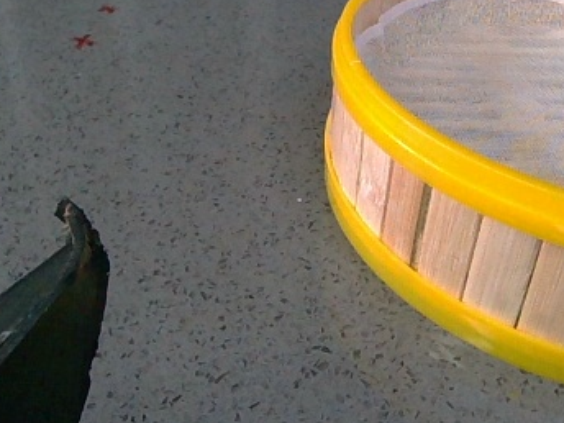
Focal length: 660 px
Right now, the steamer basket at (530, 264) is 0.10 metres from the gripper tips.
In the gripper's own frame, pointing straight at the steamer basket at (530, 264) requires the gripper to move down.
